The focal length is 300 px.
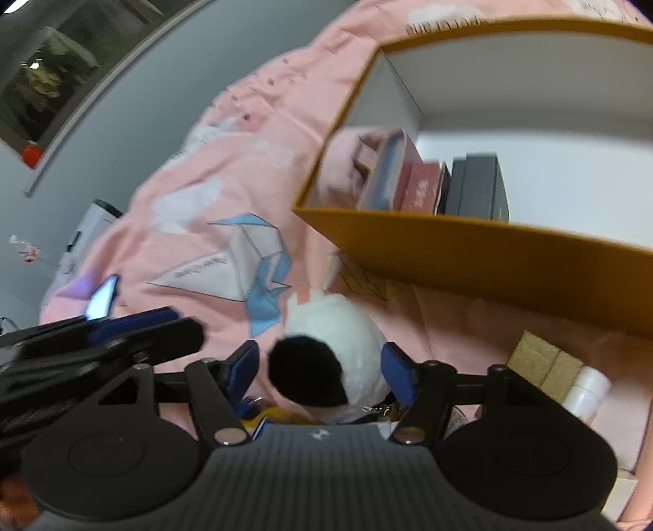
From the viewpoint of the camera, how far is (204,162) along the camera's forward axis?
39.7 centimetres

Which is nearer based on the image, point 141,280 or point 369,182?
point 369,182

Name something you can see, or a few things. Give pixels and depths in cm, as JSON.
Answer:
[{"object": "pink pouch", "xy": [346, 167], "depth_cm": 19.4}]

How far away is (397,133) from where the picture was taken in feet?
0.653

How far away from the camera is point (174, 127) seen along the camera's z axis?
1.051 meters

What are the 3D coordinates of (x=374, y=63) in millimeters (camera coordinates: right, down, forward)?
(52, -213, 248)

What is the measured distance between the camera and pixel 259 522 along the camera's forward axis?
0.034 meters

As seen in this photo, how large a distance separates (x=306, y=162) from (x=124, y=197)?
3.604 feet

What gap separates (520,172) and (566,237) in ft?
0.566

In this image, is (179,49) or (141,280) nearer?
(141,280)

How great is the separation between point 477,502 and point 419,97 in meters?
0.365

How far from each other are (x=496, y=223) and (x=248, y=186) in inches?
8.73

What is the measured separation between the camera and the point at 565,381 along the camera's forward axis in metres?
0.121

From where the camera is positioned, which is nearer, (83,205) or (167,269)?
(167,269)

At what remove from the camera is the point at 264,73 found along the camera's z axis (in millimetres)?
509

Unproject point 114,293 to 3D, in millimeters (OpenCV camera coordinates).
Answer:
(-220, 19, 267)

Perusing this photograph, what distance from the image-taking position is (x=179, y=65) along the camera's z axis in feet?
3.104

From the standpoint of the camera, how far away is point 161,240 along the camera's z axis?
27.5cm
